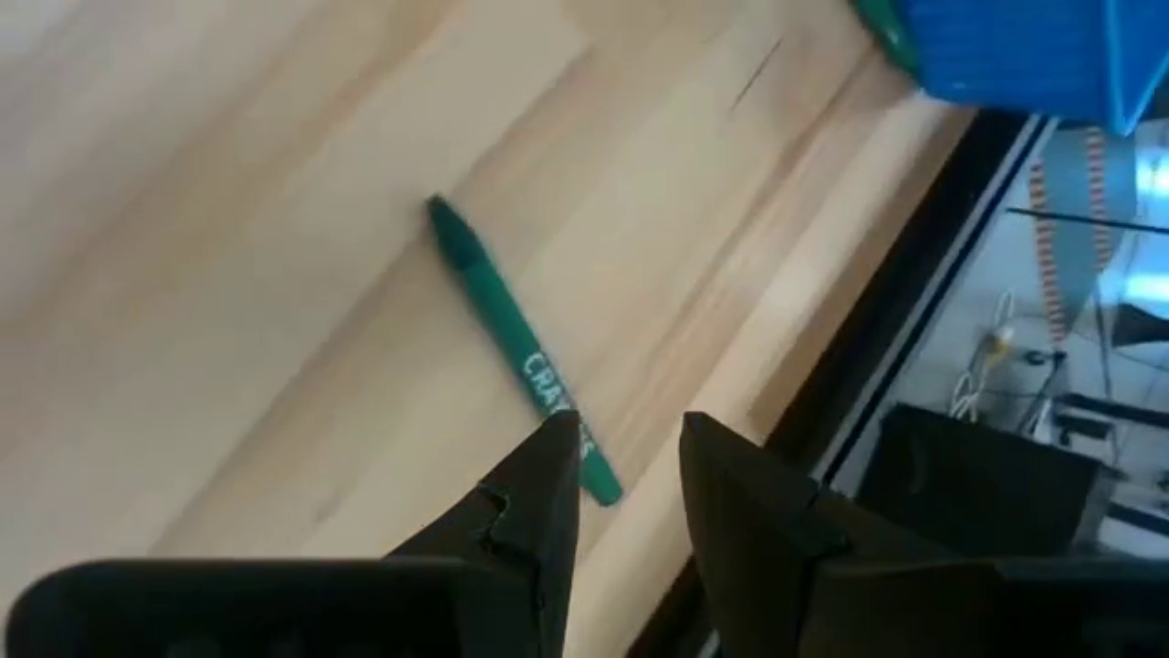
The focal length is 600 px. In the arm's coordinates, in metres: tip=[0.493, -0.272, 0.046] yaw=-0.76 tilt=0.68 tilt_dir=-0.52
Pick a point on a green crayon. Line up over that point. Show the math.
Green crayon: at (521, 373)
Spot straight below the gripper: (536, 391)
Offset right in the picture ≈ -0.003 m
Offset up in the picture ≈ 0.004 m
Picture right, in the arm's axes = (cos(yaw), sin(yaw)) = (cos(-0.76), sin(-0.76)) = (0.725, -0.689)
Picture up, in the arm's axes = (-sin(yaw), cos(yaw)) = (0.689, 0.725)
Move = offset right · picture right + offset up · picture up = -0.003 · (0.725, -0.689) + 0.004 · (0.689, 0.725) = (0.001, 0.005) m
New position = tip + move = (0.493, -0.272) + (0.001, 0.005) = (0.494, -0.267) m
Length of the move = √(0.001² + 0.005²) = 0.005 m
Lined up before moving (within 0.02 m)? 0.005 < 0.02, so yes
